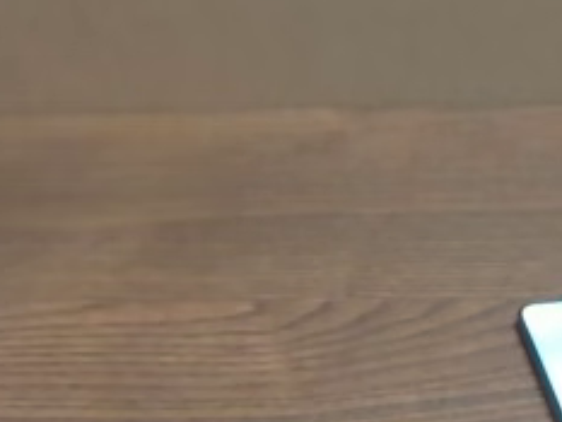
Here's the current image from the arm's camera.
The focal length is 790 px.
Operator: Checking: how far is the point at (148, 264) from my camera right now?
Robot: 452mm.
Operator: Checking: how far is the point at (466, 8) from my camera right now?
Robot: 563mm.
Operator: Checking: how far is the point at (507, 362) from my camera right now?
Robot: 348mm.
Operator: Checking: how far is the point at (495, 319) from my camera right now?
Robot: 374mm.
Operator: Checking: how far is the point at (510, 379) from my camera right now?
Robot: 338mm.
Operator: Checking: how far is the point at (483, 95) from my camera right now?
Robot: 593mm.
